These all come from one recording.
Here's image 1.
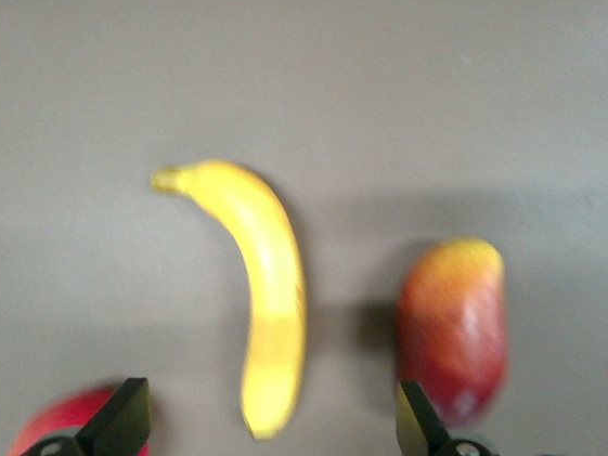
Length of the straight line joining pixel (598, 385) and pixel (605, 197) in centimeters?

about 12.8 centimetres

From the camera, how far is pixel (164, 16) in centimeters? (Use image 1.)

about 29.7 centimetres

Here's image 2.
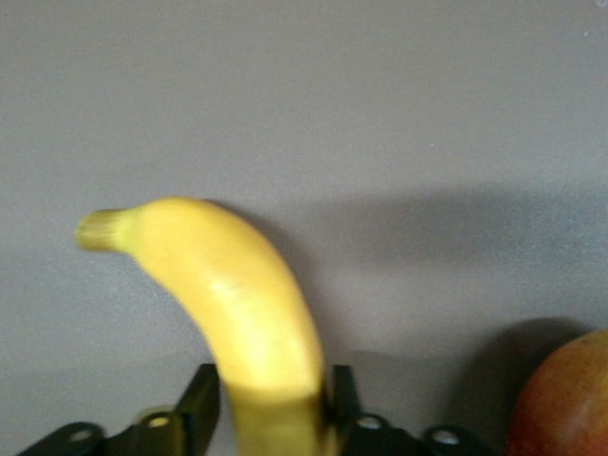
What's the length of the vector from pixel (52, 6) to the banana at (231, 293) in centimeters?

about 16.2 centimetres

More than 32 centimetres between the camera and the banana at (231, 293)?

no

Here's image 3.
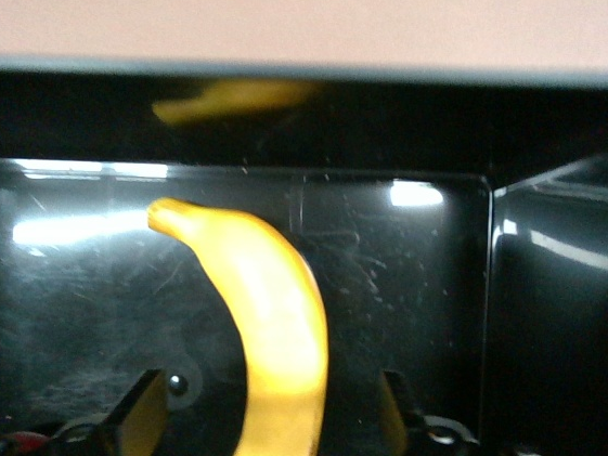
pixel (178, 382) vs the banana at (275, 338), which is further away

pixel (178, 382)

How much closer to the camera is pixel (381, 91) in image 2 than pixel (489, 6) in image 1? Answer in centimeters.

11.2 centimetres

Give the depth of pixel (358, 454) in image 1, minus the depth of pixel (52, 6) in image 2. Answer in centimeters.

9.8 centimetres

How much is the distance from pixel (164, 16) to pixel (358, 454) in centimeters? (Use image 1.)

about 33.9 centimetres

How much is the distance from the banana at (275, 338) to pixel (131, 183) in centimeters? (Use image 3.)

about 10.7 centimetres

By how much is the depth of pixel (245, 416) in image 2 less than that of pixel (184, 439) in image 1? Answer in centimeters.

15.9 centimetres

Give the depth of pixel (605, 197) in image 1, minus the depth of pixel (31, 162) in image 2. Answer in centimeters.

9.3 centimetres

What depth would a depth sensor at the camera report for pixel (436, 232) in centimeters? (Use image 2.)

about 16.9 centimetres

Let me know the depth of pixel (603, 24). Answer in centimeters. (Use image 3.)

about 20.7 centimetres

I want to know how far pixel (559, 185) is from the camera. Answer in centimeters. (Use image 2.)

about 16.5 centimetres

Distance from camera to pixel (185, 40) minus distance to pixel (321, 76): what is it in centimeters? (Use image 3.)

about 10.3 centimetres

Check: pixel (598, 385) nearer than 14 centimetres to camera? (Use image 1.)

no

